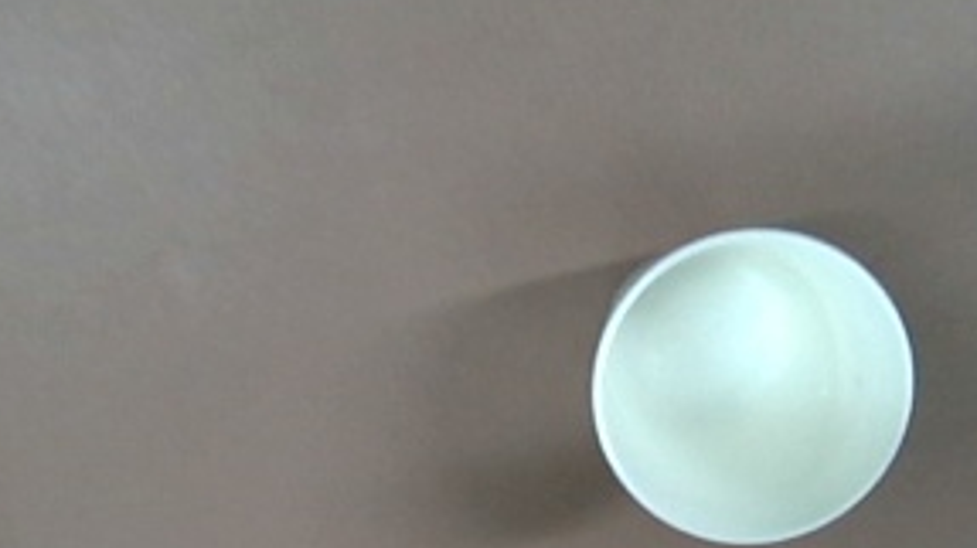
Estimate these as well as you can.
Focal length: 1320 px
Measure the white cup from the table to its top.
about 0.074 m
